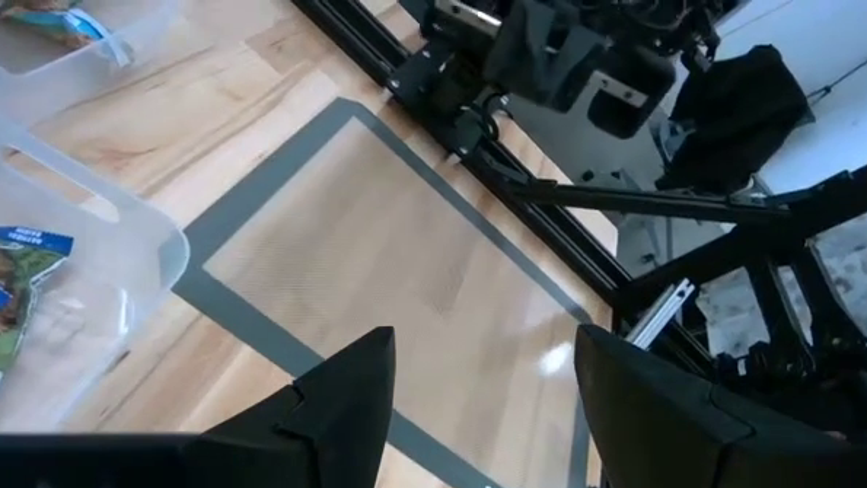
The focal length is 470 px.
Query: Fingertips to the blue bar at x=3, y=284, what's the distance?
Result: 10 inches, roughly.
